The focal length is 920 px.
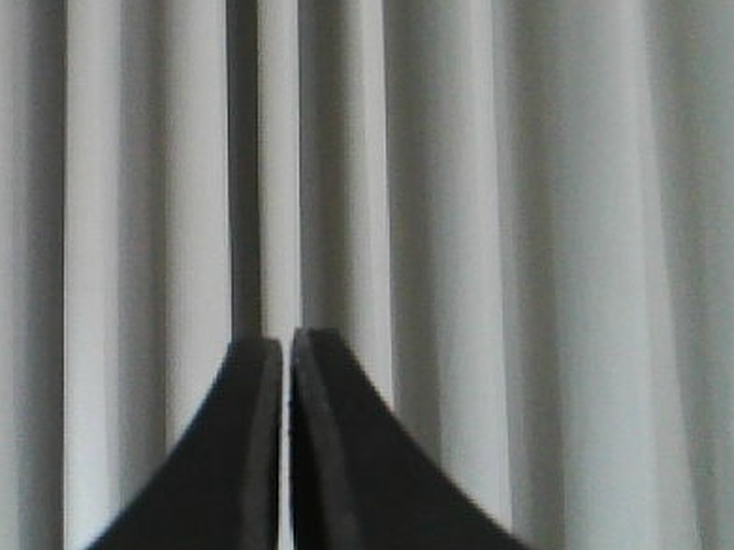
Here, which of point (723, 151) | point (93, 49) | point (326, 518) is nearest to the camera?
point (326, 518)

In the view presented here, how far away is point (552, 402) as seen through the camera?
83.8 cm

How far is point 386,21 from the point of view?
0.819 metres

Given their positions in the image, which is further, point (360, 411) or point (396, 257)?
point (396, 257)

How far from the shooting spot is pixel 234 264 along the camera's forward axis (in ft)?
2.696

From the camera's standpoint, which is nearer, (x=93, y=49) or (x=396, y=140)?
(x=93, y=49)

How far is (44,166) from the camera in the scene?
80.4 cm

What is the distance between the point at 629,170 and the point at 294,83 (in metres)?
0.295

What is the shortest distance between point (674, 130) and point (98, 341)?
1.747 feet

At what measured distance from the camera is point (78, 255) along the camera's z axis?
0.782 m

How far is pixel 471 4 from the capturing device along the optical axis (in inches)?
31.13

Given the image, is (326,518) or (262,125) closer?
(326,518)

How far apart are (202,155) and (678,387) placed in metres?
0.463

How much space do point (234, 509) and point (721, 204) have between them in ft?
2.691

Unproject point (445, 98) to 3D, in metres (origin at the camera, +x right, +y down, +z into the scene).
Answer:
(0.069, -0.154, 0.803)

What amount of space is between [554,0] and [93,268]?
46.6cm

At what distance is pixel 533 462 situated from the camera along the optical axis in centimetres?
84.9

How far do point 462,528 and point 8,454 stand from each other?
0.780 metres

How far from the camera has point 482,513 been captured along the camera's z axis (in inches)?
3.08

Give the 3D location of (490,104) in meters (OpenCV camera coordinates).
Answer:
(0.107, -0.148, 0.799)

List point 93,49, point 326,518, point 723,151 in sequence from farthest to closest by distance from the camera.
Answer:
point 723,151 > point 93,49 > point 326,518

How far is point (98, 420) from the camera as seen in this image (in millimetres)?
778

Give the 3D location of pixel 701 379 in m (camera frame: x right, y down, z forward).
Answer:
(0.292, 0.089, 0.857)
